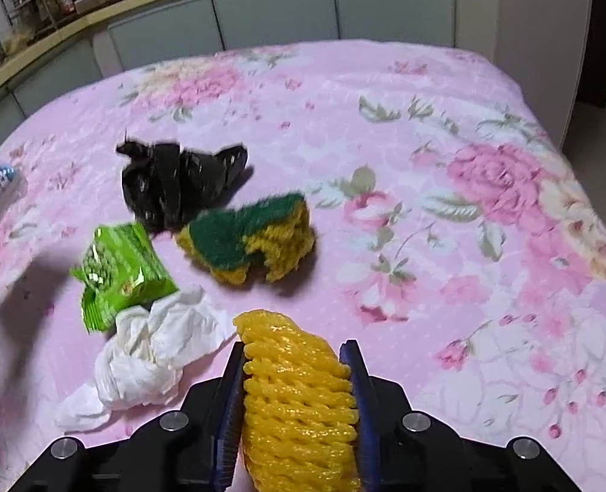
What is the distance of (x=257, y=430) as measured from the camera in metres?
0.086

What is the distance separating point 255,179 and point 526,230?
0.167m

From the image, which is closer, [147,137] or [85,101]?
[147,137]

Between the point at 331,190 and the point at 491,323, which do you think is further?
the point at 331,190

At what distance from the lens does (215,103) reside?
1.057 ft

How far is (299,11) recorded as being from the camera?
0.955 metres

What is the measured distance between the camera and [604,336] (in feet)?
0.396

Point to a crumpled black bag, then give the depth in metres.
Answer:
(173,183), 0.195 metres

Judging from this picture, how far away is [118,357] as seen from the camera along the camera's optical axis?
13.5cm

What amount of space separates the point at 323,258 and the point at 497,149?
15.0cm

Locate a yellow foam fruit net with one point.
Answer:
[295, 410]

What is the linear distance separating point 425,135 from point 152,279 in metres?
0.199

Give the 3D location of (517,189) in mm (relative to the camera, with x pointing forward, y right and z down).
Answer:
(193, 129, -35)

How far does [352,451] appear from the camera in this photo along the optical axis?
3.17 inches

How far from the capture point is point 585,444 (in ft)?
0.314

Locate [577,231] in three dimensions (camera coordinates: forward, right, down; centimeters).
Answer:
(16.6, 15.5, -1.0)

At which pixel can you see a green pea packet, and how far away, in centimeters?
(119, 273), 16.8 centimeters

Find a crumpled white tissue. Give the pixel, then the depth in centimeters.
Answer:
(155,350), 14.4 centimeters

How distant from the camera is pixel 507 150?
0.726ft

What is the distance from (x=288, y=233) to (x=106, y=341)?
11.0 cm

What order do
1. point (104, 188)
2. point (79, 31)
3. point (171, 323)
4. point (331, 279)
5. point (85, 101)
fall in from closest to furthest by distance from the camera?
1. point (171, 323)
2. point (331, 279)
3. point (104, 188)
4. point (85, 101)
5. point (79, 31)
